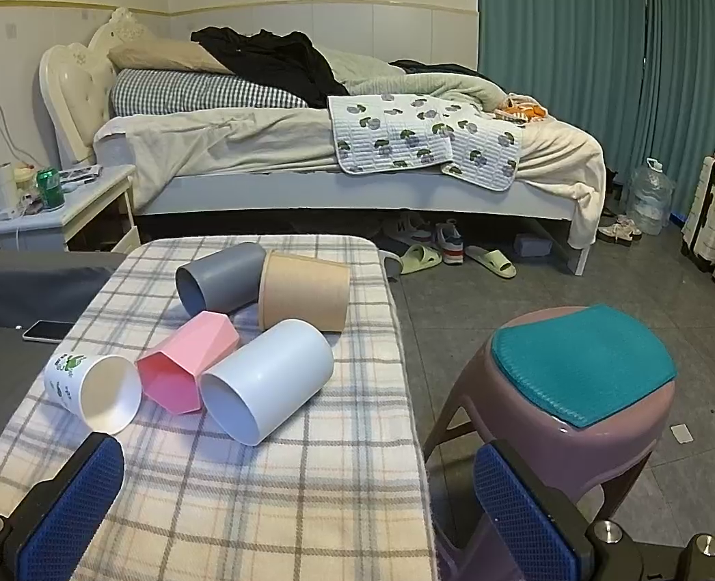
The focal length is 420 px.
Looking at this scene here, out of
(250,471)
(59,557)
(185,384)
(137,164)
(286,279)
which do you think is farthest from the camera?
(137,164)

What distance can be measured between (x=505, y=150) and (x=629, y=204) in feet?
5.163

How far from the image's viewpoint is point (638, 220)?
2232mm

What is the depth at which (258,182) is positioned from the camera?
138.9 centimetres

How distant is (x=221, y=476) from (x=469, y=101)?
5.618 ft

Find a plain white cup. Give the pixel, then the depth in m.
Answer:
[267, 381], 0.307 m

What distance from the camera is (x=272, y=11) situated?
2.292 m

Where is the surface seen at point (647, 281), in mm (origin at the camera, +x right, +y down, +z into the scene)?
(1463, -70, 1745)

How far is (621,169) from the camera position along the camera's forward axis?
117.30 inches

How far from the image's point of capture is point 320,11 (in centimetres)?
232.4

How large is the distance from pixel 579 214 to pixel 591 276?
38.2 centimetres

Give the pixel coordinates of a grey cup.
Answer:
(219, 281)

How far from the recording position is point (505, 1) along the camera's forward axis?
92.39 inches

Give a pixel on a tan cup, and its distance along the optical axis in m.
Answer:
(305,291), 0.413 m

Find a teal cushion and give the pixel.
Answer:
(575,391)

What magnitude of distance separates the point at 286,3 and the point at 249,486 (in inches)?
112.73

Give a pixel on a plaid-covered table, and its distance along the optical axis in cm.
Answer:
[247, 514], 26.6 cm

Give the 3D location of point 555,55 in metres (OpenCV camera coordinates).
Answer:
(1.537, -1.761, 2.555)

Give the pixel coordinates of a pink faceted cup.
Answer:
(189, 367)

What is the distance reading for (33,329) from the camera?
2.313 feet

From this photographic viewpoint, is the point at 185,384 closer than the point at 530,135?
Yes

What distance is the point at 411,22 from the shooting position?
2.402m

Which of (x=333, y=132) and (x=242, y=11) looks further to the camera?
(x=242, y=11)
